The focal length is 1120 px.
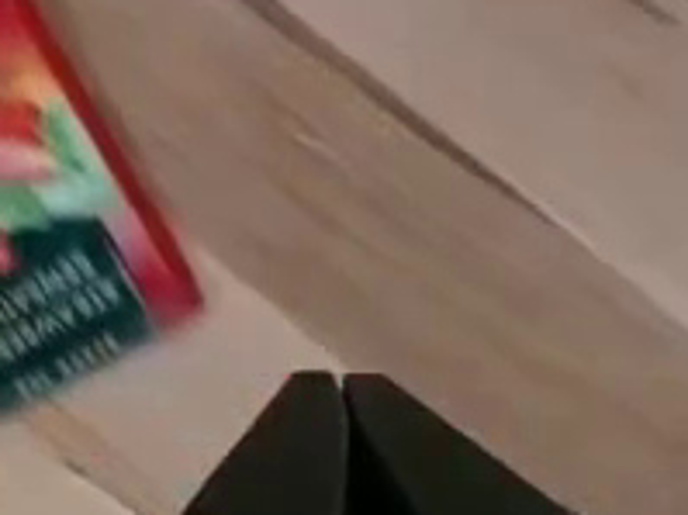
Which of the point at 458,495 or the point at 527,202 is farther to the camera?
the point at 527,202

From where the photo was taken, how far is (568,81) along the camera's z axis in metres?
0.189

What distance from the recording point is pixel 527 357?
0.201 meters

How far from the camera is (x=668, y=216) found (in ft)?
0.628

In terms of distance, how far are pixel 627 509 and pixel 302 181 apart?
8.2cm

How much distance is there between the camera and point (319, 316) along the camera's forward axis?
206mm

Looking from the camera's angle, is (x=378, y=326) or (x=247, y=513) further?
(x=378, y=326)

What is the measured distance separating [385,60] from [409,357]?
5.3 cm

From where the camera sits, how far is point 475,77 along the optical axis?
7.54 inches

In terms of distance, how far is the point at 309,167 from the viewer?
200 millimetres

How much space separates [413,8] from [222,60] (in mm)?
35

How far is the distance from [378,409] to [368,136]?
0.107 m

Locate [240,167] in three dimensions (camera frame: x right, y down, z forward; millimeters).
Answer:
(-19, -16, 202)

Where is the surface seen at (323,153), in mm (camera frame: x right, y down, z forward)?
(-4, -18, 199)

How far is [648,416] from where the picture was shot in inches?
7.87

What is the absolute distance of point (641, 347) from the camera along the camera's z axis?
0.647 ft

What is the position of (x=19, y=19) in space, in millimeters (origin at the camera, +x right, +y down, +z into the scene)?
(-59, -43, 199)

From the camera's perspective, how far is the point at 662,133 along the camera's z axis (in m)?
0.188

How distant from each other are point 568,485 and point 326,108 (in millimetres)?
80

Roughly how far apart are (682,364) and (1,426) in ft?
0.427
